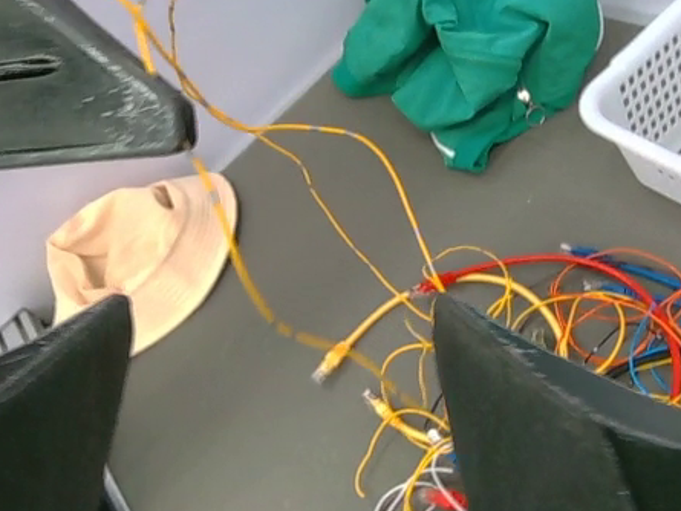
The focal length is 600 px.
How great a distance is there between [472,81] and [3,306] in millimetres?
622

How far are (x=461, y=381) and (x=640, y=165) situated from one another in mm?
449

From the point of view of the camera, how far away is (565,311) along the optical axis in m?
0.501

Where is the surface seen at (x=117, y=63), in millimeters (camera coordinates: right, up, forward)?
(-53, 45, 136)

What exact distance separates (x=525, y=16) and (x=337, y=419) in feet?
1.309

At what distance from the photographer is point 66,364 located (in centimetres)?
10.0

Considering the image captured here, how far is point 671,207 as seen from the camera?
51.9 cm

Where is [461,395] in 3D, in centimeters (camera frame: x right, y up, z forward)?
(2.5, -2.9, 12.7)

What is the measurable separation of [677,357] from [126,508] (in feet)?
1.560

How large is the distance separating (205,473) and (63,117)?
18.37 inches

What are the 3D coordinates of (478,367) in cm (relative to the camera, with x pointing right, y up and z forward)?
(2.6, -2.1, 11.7)

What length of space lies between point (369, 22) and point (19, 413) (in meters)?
0.652

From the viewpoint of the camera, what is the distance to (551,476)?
0.281 ft

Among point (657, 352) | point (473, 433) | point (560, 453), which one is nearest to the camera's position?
point (560, 453)

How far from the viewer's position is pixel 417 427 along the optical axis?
496 mm

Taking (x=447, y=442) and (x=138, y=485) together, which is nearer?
(x=447, y=442)

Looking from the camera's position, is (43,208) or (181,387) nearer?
(181,387)

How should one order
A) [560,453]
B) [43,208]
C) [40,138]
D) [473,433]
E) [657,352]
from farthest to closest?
[43,208]
[657,352]
[40,138]
[473,433]
[560,453]

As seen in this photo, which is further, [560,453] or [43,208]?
[43,208]

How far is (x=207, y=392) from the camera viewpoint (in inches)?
23.13

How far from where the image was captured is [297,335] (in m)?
0.585

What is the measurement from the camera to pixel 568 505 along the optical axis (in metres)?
0.081

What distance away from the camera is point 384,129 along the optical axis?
0.693 meters
